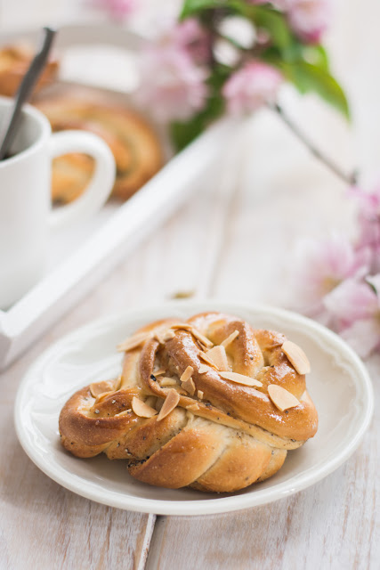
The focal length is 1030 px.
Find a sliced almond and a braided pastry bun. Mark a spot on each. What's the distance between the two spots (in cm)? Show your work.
Sliced almond: pixel (240, 378), depth ≈ 45.8 cm
Braided pastry bun: pixel (197, 405), depth ≈ 44.9 cm
Offset across the image ≈ 2.2 cm
Depth offset = 45.8 − 44.9 = 0.9 cm
Distance = √(offset across the image² + depth offset²) = √(2.2² + 0.9²) = 2.4 cm
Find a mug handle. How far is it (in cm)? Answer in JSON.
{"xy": [96, 182], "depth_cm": 64.4}
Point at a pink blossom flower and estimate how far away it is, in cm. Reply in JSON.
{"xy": [324, 272], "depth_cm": 61.0}
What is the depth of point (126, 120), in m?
0.76
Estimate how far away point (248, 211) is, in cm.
75.2
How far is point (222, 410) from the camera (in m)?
0.45
